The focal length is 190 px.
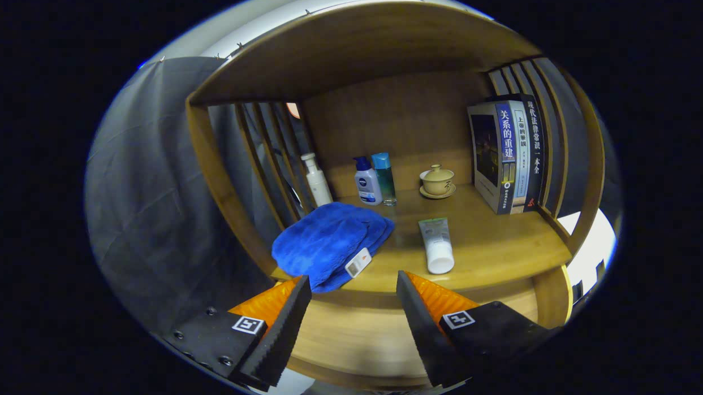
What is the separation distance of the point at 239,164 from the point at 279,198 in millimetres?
730

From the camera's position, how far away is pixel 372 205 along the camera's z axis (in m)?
0.477

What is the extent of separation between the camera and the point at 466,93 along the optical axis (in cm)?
32.6

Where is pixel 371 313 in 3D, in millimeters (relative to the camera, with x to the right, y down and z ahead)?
(39, 262, 294)

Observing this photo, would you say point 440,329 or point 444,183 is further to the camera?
point 444,183

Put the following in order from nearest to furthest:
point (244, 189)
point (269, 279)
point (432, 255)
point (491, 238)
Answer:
point (432, 255) → point (491, 238) → point (269, 279) → point (244, 189)

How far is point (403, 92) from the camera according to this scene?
1.248ft

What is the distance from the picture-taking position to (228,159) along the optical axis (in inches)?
32.70

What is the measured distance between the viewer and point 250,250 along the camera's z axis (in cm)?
28.0

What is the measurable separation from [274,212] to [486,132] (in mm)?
467

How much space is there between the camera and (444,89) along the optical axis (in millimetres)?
341

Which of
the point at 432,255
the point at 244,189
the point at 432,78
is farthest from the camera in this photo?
the point at 244,189

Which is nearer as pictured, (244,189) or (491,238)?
(491,238)

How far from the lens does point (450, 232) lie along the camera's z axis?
0.294 m

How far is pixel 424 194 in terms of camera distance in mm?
429

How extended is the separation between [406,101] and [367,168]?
0.225 metres

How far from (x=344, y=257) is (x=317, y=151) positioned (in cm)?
39.3

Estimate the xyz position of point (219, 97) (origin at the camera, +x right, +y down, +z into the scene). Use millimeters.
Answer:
(-243, -217, 225)

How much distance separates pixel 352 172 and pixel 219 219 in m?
0.692

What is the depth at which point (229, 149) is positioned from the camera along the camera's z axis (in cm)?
83.3

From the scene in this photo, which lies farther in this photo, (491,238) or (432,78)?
(432,78)

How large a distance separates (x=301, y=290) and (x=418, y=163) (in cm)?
45.0

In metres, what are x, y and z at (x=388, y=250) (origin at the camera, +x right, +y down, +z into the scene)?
(0.063, 0.103, 0.301)
